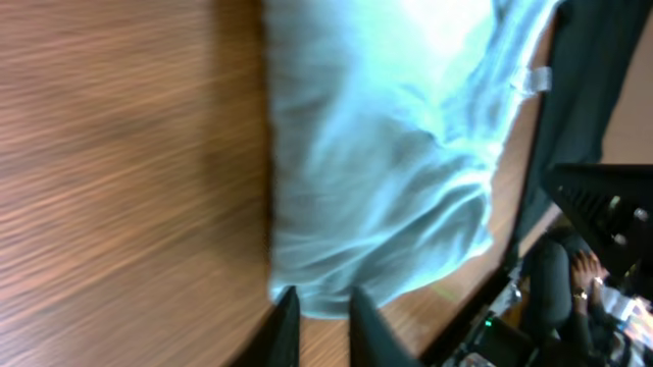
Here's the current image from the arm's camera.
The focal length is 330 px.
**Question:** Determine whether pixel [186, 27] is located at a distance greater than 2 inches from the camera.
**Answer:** yes

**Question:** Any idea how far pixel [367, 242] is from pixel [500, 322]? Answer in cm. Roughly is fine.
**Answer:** ~37 centimetres

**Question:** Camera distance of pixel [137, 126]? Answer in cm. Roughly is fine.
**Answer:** Looks like 13 centimetres.

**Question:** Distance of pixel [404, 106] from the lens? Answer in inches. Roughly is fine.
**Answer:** Looks like 8 inches.

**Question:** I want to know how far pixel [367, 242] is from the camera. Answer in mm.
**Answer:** 213 millimetres.

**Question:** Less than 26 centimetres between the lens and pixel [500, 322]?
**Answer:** no

